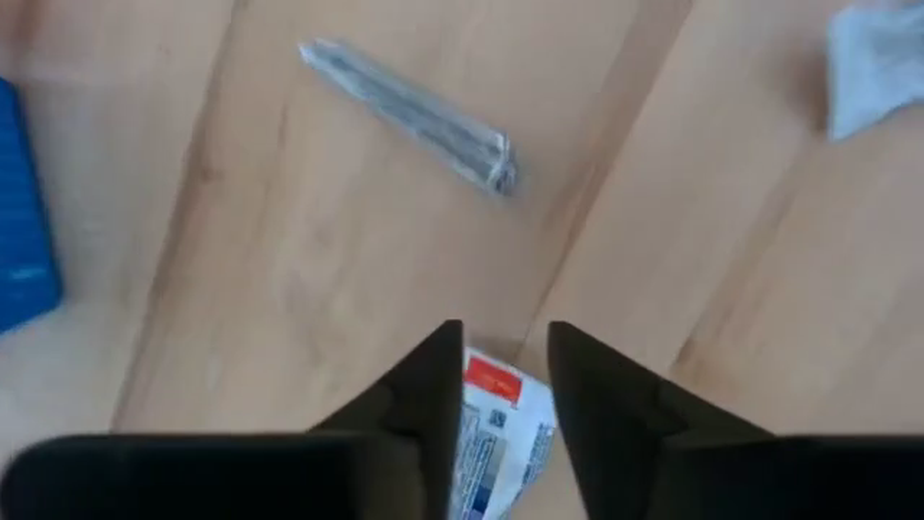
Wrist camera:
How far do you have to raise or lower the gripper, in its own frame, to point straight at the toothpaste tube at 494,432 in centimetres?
Down by 4.3 centimetres.

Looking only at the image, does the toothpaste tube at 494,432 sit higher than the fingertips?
No.

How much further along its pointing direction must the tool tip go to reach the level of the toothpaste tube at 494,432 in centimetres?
2.2 centimetres.

